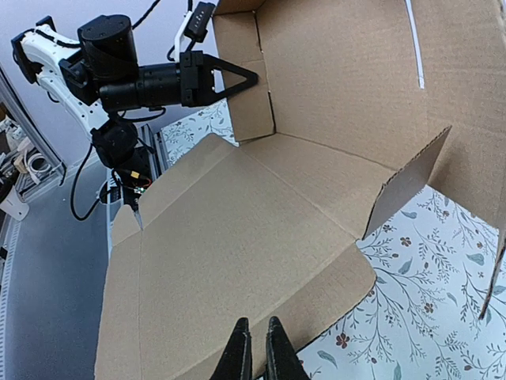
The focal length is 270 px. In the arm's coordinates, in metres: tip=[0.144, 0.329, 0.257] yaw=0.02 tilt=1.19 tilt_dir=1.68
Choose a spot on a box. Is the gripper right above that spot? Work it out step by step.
Box: at (251, 226)
Going straight down, the gripper lands at: (300, 369)
Offset right in the picture ≈ -0.018 m
Offset up in the picture ≈ 0.098 m
Picture right, in the arm's axes = (cos(yaw), sin(yaw)) = (cos(0.02), sin(0.02)) = (1.000, 0.020)
Picture up, in the arm's axes = (-sin(yaw), cos(yaw)) = (-0.020, 1.000)
Move = offset right × picture right + offset up × picture up = -0.018 × (1.000, 0.020) + 0.098 × (-0.020, 1.000) = (-0.020, 0.098) m
Goal = tip + move = (0.144, 0.329) + (-0.020, 0.098) = (0.124, 0.427) m
Length of the move = √((-0.020)² + 0.098²) = 0.100 m
Lined up (within 0.02 m)? 0.100 ≥ 0.02, so no
